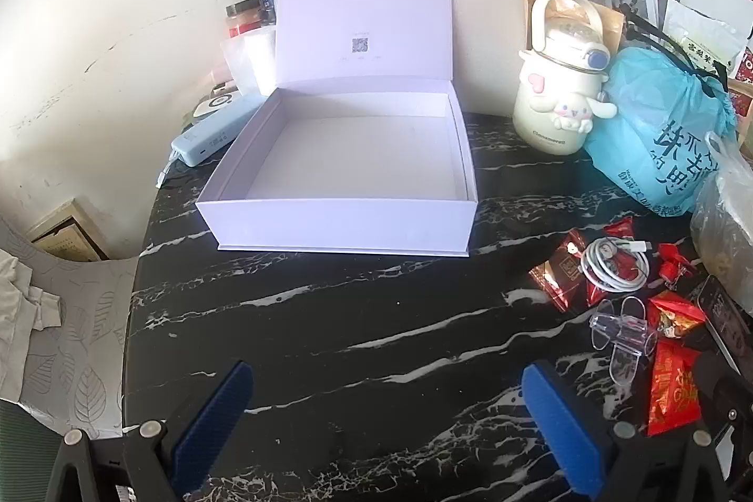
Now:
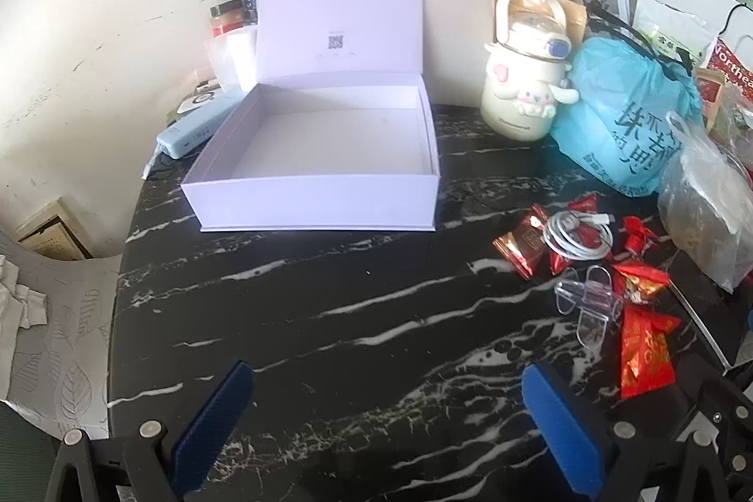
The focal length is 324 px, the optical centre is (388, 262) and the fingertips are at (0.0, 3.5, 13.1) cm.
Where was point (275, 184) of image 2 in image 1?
[297, 204]
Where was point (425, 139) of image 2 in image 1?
[457, 154]
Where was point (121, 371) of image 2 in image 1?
[135, 397]
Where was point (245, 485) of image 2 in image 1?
out of view
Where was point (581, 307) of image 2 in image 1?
[615, 342]
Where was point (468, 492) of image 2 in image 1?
out of view
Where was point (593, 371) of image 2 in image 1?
[622, 408]
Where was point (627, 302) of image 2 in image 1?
[659, 336]
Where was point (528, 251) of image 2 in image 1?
[565, 281]
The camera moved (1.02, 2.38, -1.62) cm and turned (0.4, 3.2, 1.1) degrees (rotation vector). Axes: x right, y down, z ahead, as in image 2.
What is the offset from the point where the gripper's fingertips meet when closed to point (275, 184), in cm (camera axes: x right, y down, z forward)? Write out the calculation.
Match in image 1: (297, 204)
Lens distortion: too large to triangulate
Estimated depth ≈ 23.8 cm
Right of the camera ≈ -8.9 cm
Down from the camera ≈ -6.1 cm
Offset = (right, down, depth) - fingertips = (-8.9, -6.1, 23.8) - (0.0, 3.5, 13.1) = (-8.9, -9.6, 10.7) cm
Would the fingertips close on that exact spot? no
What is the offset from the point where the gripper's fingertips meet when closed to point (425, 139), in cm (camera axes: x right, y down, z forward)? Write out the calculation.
Match in image 1: (457, 154)
Lens distortion: too large to triangulate
Estimated depth ≈ 32.3 cm
Right of the camera ≈ 3.8 cm
Down from the camera ≈ -13.1 cm
Offset = (right, down, depth) - fingertips = (3.8, -13.1, 32.3) - (0.0, 3.5, 13.1) = (3.8, -16.6, 19.2) cm
Would the fingertips close on that exact spot? no
